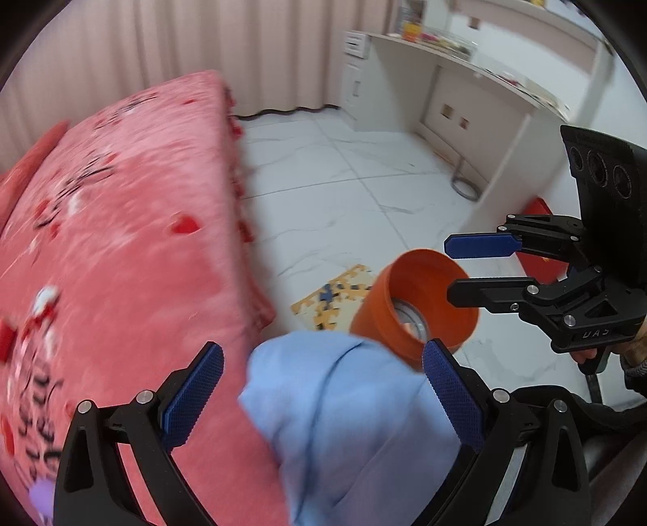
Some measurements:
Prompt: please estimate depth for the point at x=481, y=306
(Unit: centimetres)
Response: About 11.5 cm

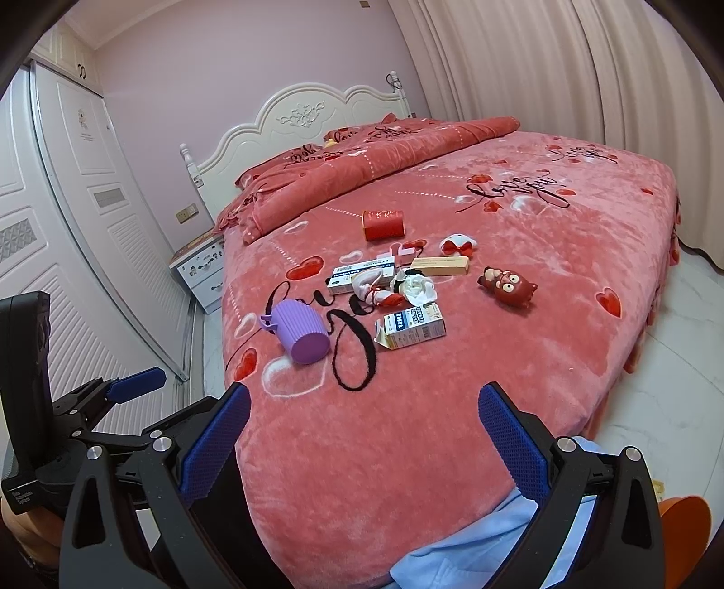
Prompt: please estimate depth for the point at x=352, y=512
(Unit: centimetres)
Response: About 19.9 cm

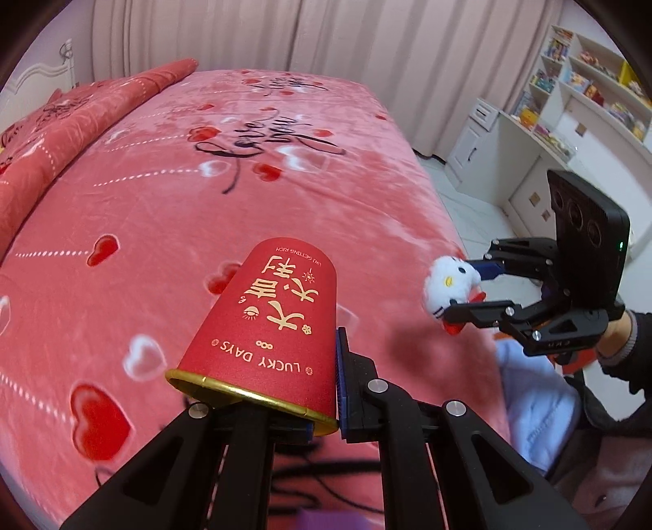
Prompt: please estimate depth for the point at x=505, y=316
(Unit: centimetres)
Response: About 13.8 cm

